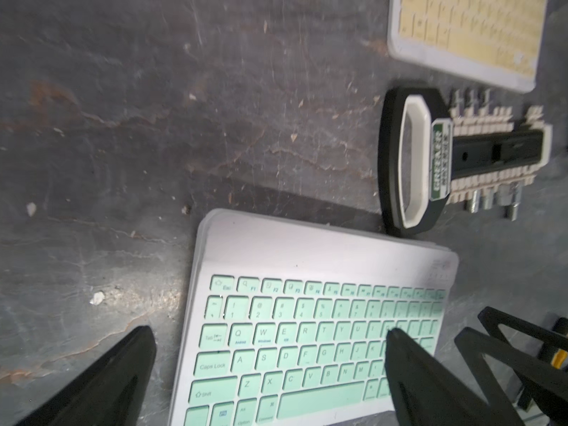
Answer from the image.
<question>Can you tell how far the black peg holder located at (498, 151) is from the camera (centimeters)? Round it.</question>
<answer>29cm</answer>
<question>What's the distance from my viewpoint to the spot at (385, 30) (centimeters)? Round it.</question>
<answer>21cm</answer>
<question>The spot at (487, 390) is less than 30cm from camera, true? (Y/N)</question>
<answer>Y</answer>
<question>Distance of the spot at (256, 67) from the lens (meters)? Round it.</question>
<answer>0.16m</answer>
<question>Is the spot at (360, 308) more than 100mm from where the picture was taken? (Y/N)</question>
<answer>Y</answer>
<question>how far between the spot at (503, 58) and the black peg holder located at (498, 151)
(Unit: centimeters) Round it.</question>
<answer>10cm</answer>
